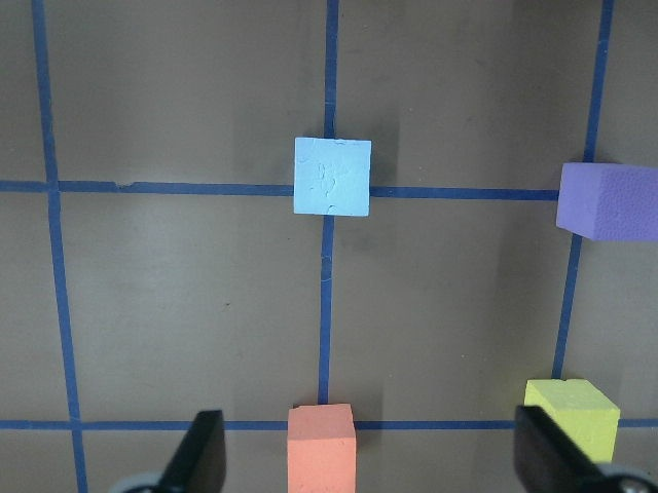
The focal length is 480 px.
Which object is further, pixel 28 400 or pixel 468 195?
pixel 28 400

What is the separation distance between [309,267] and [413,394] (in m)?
0.169

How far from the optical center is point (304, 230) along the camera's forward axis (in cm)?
43.9

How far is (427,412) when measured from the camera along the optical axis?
486mm

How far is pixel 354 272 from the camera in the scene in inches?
17.72

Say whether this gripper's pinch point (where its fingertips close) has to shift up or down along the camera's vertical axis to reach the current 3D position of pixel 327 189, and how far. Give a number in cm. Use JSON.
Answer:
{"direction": "up", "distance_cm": 10.2}

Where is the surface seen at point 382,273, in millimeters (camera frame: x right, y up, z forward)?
(49, -26, 451)

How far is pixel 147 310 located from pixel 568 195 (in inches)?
15.69

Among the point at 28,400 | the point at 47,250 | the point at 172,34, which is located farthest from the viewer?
the point at 28,400

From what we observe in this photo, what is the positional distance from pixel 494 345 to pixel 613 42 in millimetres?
294

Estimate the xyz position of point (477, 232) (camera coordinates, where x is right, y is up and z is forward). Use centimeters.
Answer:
(13.6, 1.3, 44.6)

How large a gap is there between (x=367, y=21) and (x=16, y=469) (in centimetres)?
55.1

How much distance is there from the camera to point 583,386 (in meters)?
0.470

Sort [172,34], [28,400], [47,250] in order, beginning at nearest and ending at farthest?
[172,34] < [47,250] < [28,400]

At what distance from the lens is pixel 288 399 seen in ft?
1.563

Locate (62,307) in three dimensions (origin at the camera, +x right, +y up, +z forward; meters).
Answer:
(-0.251, -0.057, 0.446)

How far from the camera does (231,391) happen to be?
1.549ft

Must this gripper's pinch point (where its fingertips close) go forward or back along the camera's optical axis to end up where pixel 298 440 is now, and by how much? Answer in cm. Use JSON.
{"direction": "forward", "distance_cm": 26.2}

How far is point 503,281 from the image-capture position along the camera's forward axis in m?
0.458

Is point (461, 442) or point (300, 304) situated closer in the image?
point (300, 304)

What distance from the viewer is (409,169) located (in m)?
0.430

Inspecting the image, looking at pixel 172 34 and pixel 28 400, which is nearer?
pixel 172 34

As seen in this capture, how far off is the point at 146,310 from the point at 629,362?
48.1 cm

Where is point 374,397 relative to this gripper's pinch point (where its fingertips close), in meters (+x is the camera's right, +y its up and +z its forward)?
(0.032, -0.095, 0.320)

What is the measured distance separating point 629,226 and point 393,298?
0.206 metres

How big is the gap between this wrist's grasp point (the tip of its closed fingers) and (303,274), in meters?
0.292

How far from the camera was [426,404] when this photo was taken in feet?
1.588
